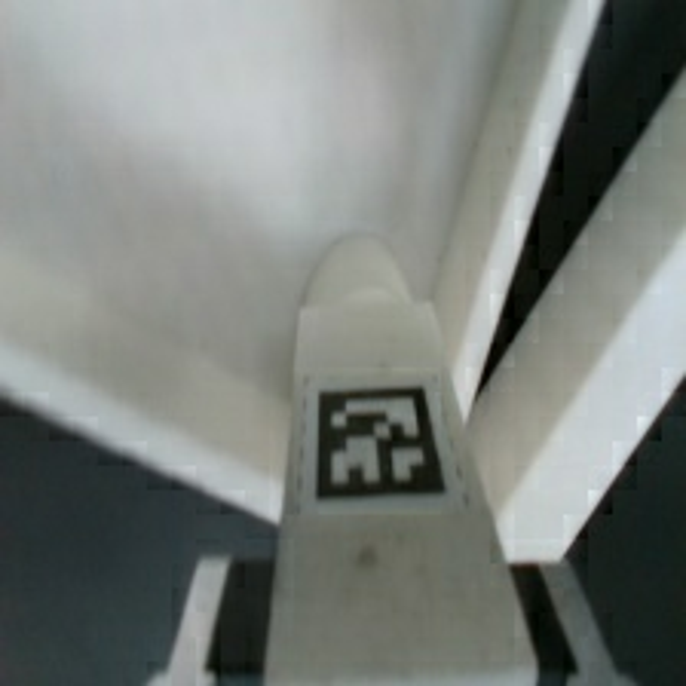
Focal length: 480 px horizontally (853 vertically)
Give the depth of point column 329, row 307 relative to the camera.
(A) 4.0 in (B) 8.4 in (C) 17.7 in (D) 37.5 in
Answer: A
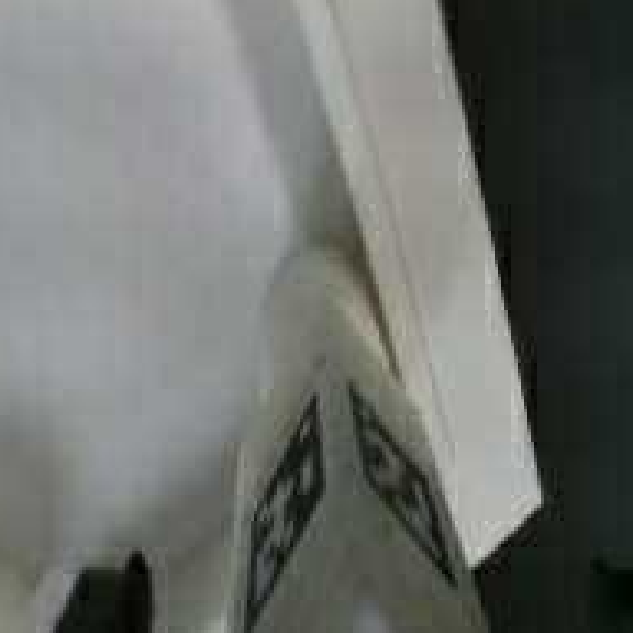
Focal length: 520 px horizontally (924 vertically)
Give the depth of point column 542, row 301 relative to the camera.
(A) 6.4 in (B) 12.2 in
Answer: A
